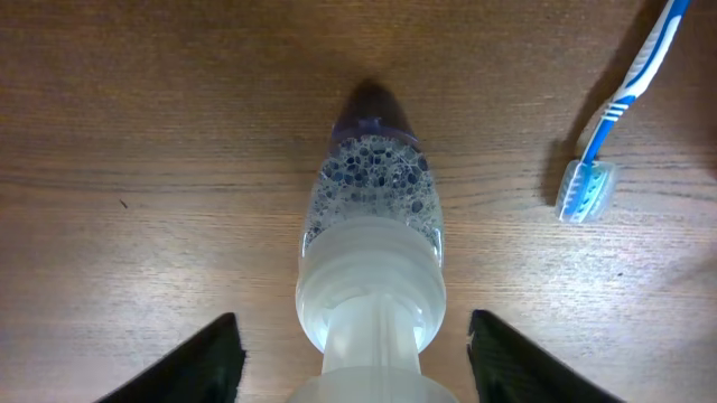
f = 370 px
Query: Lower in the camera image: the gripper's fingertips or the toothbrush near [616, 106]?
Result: the gripper's fingertips
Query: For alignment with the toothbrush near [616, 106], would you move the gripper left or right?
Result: right
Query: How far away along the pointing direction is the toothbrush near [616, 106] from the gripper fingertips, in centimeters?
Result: 11.8
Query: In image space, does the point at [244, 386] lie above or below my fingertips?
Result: below
